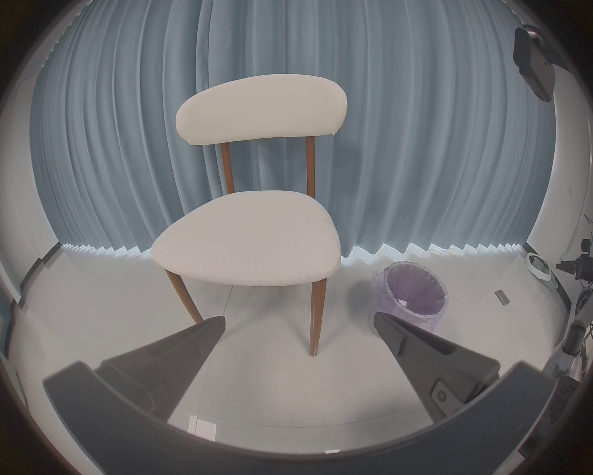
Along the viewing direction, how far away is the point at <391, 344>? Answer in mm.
71 mm
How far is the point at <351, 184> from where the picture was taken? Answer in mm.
636 mm
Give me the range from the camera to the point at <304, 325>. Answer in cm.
57.9 cm
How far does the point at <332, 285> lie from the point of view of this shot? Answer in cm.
73.2 cm
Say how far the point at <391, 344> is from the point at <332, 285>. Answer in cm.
69.3 cm
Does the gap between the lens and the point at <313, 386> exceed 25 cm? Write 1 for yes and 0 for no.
1
